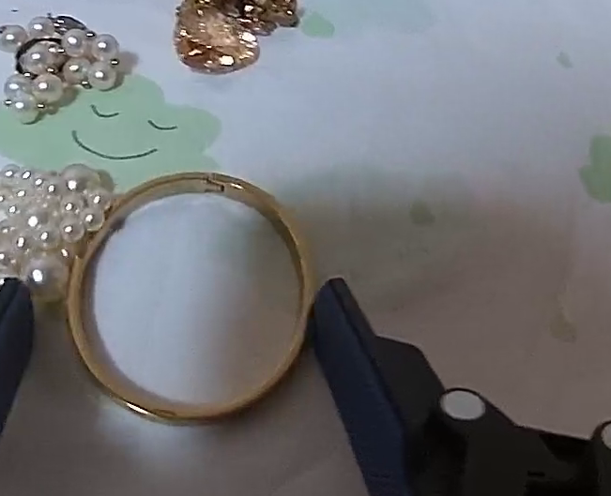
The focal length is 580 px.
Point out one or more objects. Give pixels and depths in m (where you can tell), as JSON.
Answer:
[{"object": "amber brooch", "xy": [227, 22], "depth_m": 0.169}, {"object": "thin gold bangle", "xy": [185, 411]}]

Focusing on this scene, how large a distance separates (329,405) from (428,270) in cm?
4.3

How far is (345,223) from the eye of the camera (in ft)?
0.48

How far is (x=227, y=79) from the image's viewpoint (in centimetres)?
16.6

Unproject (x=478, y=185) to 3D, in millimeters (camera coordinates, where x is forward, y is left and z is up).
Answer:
(160, -50, 16)

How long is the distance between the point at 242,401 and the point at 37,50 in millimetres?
112

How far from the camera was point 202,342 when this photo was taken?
122mm

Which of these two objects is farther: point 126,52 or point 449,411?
point 126,52

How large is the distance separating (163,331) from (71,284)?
0.02 meters

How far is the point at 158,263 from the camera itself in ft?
0.43

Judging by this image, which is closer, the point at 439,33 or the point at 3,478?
the point at 3,478

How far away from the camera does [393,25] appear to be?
194mm

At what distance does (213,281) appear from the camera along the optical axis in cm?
13.0

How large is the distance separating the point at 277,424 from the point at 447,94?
117mm

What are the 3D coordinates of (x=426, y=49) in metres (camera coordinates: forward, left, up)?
(0.191, -0.044, 0.067)

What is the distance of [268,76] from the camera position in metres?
0.17

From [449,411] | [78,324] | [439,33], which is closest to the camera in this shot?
[449,411]

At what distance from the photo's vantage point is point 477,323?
13.7cm
